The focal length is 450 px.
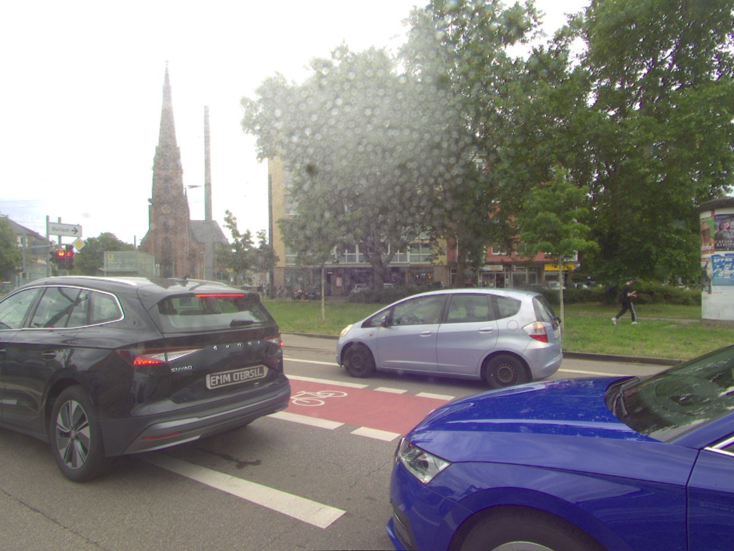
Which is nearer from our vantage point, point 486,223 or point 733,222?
point 733,222

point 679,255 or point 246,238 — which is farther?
point 246,238

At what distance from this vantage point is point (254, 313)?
432cm

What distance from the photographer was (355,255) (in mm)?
49824

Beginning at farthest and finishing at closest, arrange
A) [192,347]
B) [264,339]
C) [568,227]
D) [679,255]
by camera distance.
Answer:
[679,255] → [568,227] → [264,339] → [192,347]

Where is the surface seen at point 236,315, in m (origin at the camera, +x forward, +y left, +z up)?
(4.11, 1.20, -0.35)

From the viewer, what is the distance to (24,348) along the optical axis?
12.9 ft

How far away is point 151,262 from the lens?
40.3 m

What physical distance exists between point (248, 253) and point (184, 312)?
2504cm

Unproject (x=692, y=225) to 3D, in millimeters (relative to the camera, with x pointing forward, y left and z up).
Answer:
(23571, -16859, 2471)

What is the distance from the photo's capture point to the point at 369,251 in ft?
138

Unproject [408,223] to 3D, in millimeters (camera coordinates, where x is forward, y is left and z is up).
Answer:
(27021, -2479, 2969)

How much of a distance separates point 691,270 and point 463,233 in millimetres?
13184

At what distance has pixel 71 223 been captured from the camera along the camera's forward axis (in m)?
19.5

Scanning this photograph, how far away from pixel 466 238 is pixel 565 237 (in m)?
17.1

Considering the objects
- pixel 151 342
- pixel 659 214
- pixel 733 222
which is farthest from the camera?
pixel 659 214

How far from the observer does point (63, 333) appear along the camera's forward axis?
372 centimetres

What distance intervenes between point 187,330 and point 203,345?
160 mm

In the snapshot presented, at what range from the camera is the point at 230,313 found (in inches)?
186

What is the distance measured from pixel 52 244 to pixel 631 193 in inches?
2054

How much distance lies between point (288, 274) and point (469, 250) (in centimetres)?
2314

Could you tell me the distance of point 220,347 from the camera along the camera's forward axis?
12.1 ft

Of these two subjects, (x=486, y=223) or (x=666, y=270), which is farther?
(x=486, y=223)
